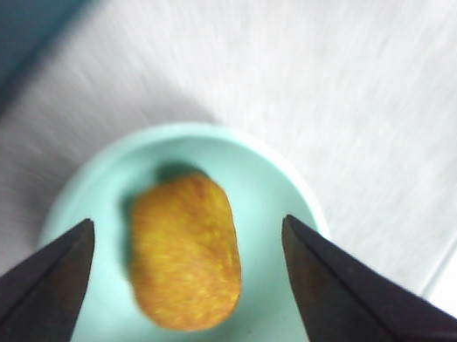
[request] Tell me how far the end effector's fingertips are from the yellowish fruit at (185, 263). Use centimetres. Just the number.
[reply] 5.4
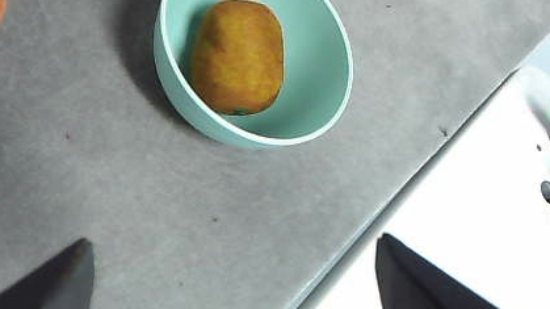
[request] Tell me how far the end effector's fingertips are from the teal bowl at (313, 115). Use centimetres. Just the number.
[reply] 22.9
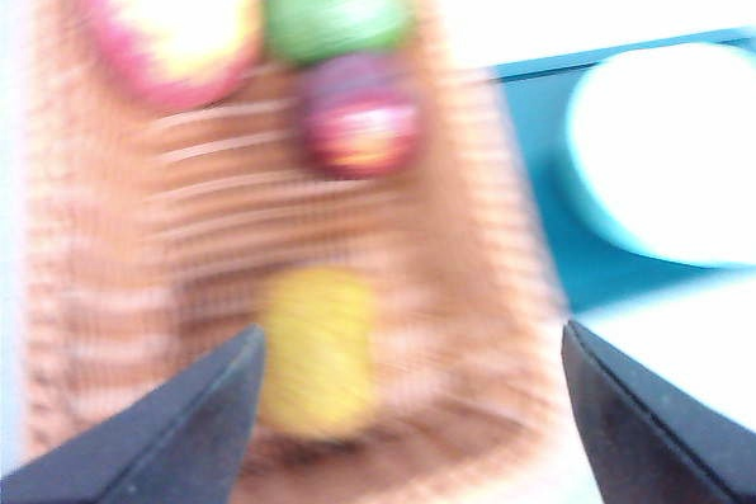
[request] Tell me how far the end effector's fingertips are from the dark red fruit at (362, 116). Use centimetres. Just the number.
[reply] 15.2
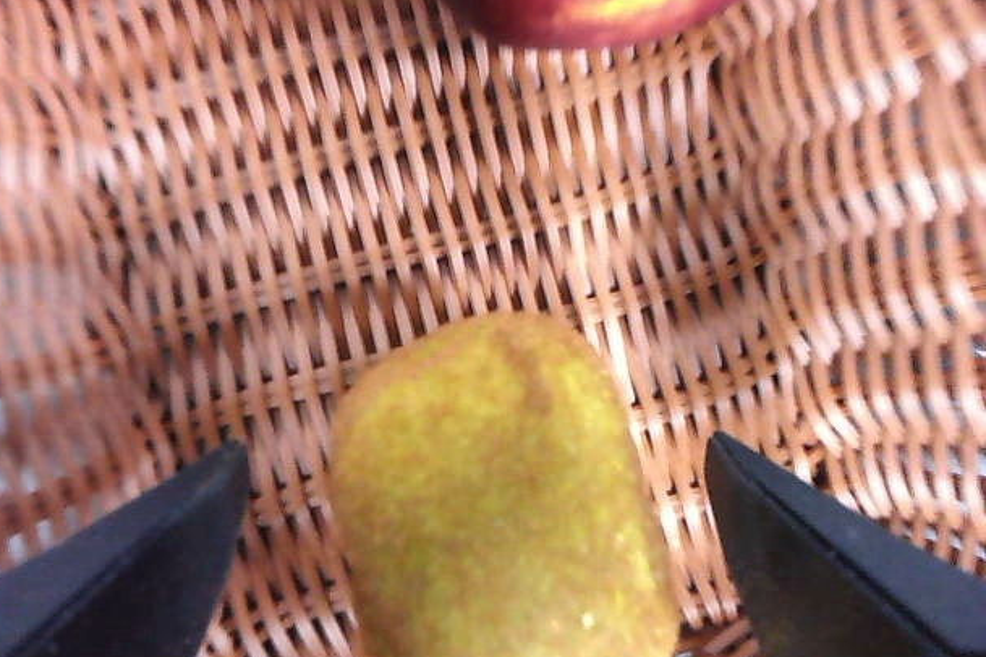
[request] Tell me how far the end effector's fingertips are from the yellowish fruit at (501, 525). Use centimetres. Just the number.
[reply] 1.7
